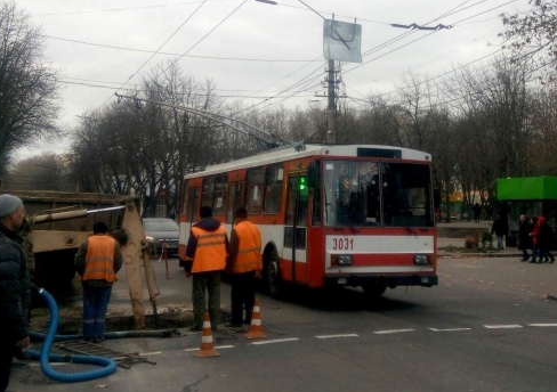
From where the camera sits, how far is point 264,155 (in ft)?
58.3

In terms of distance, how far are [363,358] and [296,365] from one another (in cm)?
89

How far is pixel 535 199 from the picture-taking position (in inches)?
1313

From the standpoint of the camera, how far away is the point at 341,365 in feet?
30.5

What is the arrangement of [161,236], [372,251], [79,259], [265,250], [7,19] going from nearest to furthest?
[79,259] → [372,251] → [265,250] → [161,236] → [7,19]

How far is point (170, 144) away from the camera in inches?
2081

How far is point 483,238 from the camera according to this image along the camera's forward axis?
117 ft

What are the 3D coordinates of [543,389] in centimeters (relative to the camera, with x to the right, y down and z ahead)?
(266, 194, 798)

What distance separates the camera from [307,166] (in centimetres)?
1455

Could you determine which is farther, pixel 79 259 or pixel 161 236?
pixel 161 236

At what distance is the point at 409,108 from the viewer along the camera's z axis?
55152 millimetres

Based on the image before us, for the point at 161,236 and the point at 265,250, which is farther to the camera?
the point at 161,236

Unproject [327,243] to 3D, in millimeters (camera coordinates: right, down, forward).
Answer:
(845, 821, 13983)

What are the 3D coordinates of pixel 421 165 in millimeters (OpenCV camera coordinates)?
(2682, -566, 14969)

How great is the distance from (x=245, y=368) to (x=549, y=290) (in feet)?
38.5

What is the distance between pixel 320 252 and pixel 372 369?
515cm

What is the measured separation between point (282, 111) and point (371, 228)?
6221 centimetres

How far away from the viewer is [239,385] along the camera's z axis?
833 centimetres

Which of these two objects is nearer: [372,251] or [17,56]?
[372,251]

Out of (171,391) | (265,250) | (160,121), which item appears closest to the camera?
(171,391)

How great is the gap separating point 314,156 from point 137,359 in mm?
5837

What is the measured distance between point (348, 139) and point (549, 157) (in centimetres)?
1636

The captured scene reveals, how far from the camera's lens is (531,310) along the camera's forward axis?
14678mm
